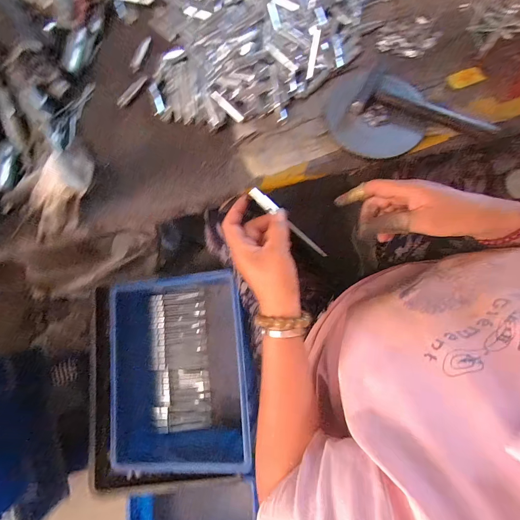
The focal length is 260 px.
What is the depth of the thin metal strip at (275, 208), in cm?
34.5
